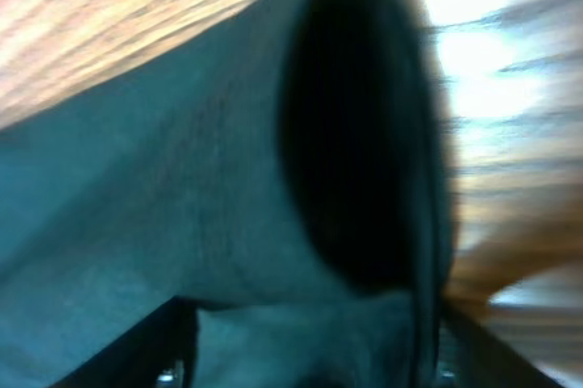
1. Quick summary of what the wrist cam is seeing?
A blurry close-up of dark blue-green fabric on a brown wood-grain surface, with dark gripper parts at the bottom edge.
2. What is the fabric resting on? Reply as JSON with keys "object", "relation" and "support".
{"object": "fabric", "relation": "on", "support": "wood-grain surface"}
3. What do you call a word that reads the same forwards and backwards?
It's called a palindrome.
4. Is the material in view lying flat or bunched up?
Bunched up, with folds
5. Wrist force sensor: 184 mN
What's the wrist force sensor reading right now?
184 mN
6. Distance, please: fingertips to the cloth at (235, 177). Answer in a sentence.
The distance separating the cloth at (235, 177) from the fingertips is 37 millimeters.
